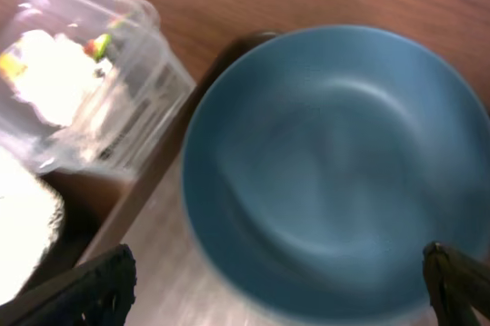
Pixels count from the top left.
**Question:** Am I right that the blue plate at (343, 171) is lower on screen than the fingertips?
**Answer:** no

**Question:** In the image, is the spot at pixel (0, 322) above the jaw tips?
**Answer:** no

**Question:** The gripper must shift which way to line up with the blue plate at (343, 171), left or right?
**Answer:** right

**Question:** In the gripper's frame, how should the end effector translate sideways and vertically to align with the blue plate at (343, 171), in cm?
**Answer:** right 5.5; down 3.3

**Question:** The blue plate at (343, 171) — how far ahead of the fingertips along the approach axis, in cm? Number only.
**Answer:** 13.8

